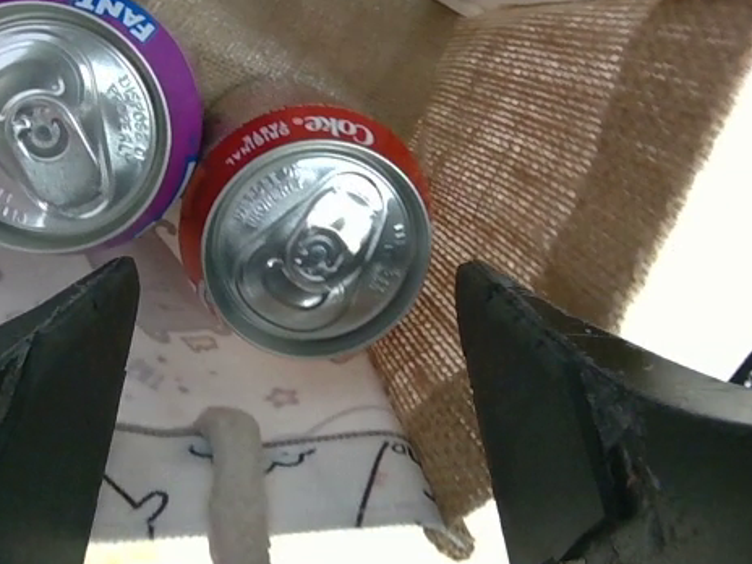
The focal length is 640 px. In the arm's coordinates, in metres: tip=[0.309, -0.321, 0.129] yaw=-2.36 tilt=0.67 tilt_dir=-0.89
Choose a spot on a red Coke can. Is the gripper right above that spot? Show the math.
Red Coke can: pixel (305, 242)
Spot straight below the gripper: (297, 278)
Gap right in the image ≈ 0.001 m
Gap up in the image ≈ 0.010 m
Image right, in the arm's axes = (cos(yaw), sin(yaw)) = (cos(-2.36), sin(-2.36)) = (-0.710, -0.704)
Image up, in the arm's axes = (-sin(yaw), cos(yaw)) = (0.704, -0.710)
Move = gap right × image right + gap up × image up = 0.001 × (-0.710, -0.704) + 0.010 × (0.704, -0.710) = (0.006, -0.008) m
Target = tip + move = (0.309, -0.321) + (0.006, -0.008) = (0.315, -0.329) m
Length of the move = √(0.006² + (-0.008)²) = 0.010 m
Lined up (within 0.02 m)? 0.010 < 0.02, so yes
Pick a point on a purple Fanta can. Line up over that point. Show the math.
Purple Fanta can: pixel (51, 117)
Spot straight below the gripper: (297, 278)
Gap right in the image ≈ -0.052 m
Gap up in the image ≈ 0.039 m
Image right, in the arm's axes = (cos(yaw), sin(yaw)) = (cos(-2.36), sin(-2.36)) = (-0.710, -0.704)
Image up, in the arm's axes = (-sin(yaw), cos(yaw)) = (0.704, -0.710)
Move = gap right × image right + gap up × image up = -0.052 × (-0.710, -0.704) + 0.039 × (0.704, -0.710) = (0.064, 0.009) m
Target = tip + move = (0.309, -0.321) + (0.064, 0.009) = (0.373, -0.312) m
Length of the move = √(0.064² + 0.009²) = 0.065 m
Lined up before the move (within 0.02 m)? 0.065 ≥ 0.02, so no
